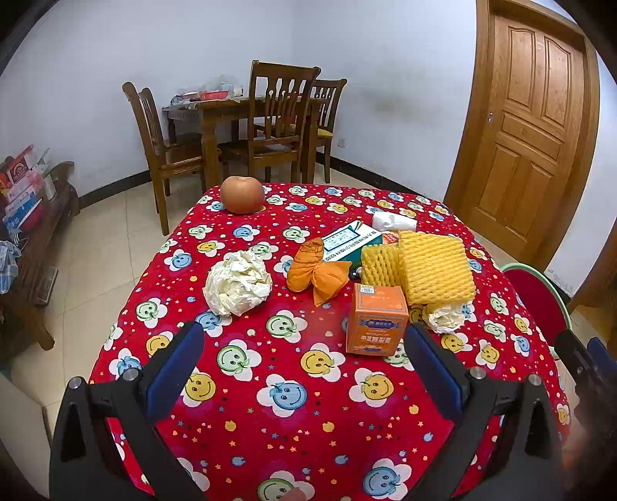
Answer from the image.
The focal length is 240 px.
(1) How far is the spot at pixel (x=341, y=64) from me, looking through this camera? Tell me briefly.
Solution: 66.3 inches, roughly.
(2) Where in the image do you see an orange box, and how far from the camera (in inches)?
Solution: (x=376, y=319), 6.8 inches
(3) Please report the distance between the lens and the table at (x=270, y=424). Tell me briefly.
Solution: Roughly 5.6 inches.
